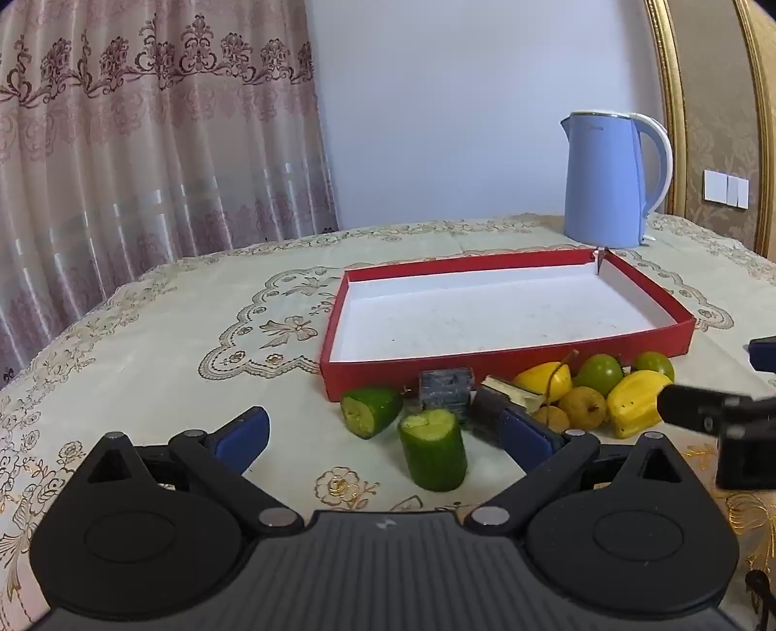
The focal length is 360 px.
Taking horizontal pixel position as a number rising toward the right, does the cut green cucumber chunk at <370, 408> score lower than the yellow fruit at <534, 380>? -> Yes.
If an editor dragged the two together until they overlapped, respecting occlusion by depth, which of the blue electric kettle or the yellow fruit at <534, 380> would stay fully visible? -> The yellow fruit.
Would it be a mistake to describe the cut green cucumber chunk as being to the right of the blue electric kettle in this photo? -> Yes.
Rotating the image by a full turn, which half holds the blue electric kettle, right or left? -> Right.
